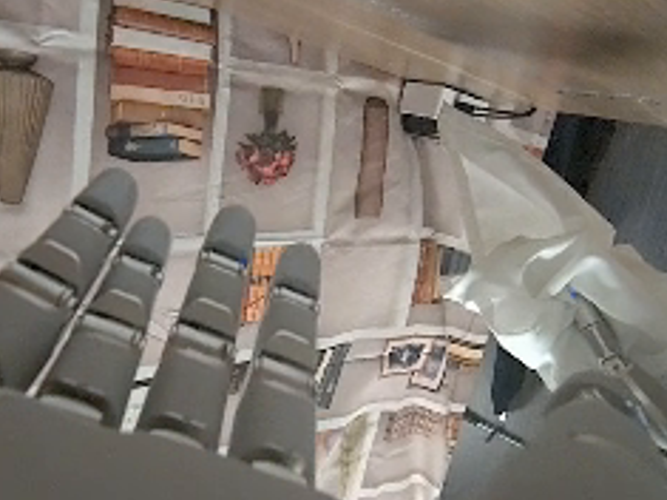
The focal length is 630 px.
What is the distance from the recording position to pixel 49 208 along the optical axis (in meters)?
0.641

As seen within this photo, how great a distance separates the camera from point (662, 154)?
2.310m

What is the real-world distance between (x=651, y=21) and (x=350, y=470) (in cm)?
86.2

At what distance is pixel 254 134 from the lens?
0.810m

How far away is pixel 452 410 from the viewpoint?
1305 millimetres

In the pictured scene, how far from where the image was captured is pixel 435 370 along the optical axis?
1.229 metres

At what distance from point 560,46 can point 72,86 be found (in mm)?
458

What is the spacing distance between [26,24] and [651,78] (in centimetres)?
58.0

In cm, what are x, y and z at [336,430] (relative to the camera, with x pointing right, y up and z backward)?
(-0.2, -28.3, -106.3)

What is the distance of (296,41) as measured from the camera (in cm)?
82.3

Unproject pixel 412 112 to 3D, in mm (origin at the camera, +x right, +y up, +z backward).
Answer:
(114, 194, -1007)

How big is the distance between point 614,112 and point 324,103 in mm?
394

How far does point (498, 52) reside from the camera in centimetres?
64.3

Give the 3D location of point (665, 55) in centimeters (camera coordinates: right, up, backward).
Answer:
(24.2, 13.2, -51.5)

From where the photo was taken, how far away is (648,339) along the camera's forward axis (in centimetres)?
52.0

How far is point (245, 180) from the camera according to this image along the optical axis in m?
0.818
